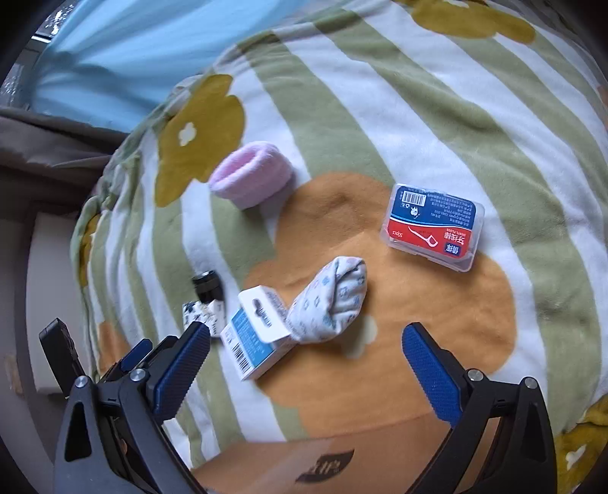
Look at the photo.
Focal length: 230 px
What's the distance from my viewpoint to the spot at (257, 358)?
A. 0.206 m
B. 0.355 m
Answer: A
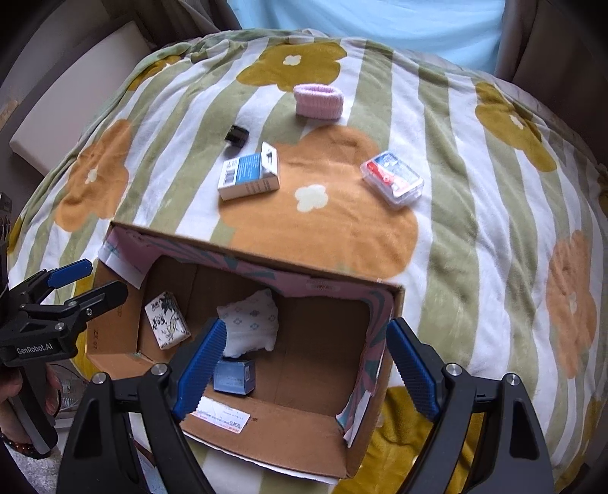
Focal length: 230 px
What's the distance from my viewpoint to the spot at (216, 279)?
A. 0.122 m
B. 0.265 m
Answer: B
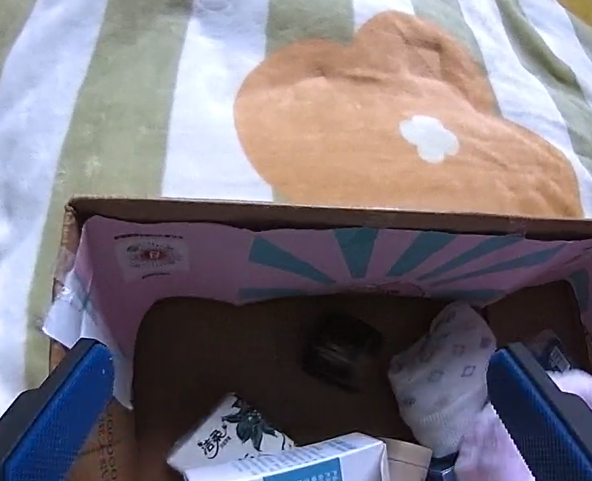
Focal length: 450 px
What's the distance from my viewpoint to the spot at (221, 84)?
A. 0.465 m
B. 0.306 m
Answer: B
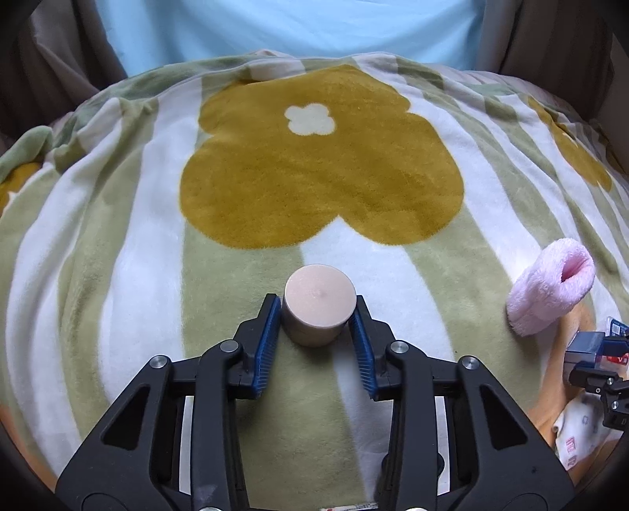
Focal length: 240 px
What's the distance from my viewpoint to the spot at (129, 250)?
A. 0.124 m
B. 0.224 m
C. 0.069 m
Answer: A
